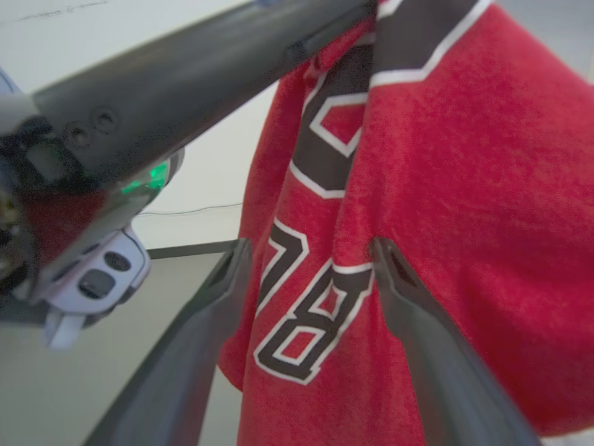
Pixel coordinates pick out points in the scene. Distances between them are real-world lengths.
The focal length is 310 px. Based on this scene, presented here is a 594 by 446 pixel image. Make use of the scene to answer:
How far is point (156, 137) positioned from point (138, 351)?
33.84 inches

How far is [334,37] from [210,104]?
0.04 metres

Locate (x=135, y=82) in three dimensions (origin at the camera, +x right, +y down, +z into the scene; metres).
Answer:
(-0.035, -0.031, 0.065)

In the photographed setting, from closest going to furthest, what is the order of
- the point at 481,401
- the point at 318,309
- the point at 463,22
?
the point at 481,401 → the point at 463,22 → the point at 318,309

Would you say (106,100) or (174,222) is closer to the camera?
(106,100)

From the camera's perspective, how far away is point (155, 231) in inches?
44.41

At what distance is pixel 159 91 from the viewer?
0.07 metres

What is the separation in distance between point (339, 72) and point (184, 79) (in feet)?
0.17

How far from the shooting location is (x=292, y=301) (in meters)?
0.12

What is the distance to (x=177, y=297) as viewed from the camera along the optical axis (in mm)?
954

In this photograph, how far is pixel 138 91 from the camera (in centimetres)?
6.6

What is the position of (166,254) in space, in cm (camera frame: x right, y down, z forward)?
(-49.9, 12.0, 116.4)

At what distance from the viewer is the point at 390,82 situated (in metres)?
0.09

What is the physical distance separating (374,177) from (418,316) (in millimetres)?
45

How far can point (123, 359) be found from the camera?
73.4cm

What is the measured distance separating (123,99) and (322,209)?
0.223ft

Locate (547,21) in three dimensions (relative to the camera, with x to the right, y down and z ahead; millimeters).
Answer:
(583, -468, 663)

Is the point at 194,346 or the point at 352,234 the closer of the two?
the point at 194,346

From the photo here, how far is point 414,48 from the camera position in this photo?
85mm

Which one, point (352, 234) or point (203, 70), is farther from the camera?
point (352, 234)

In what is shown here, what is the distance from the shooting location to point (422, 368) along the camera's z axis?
0.07m

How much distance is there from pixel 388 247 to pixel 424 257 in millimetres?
19

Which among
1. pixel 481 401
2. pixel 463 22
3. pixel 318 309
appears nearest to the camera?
pixel 481 401
